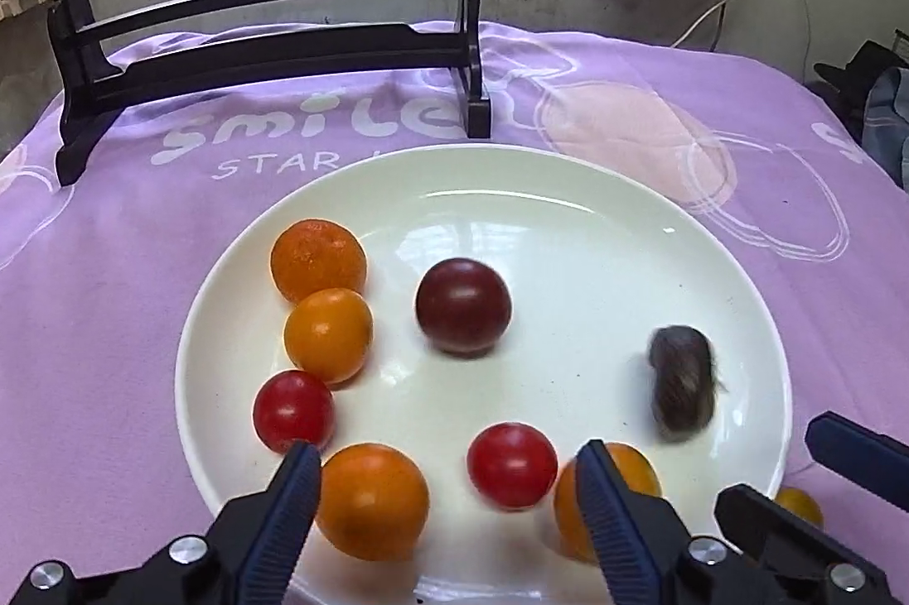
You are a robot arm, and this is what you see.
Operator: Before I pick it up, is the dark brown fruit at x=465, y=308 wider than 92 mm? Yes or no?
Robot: No
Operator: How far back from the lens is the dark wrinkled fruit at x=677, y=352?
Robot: ~177 mm
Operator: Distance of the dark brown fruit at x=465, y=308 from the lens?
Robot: ~195 mm
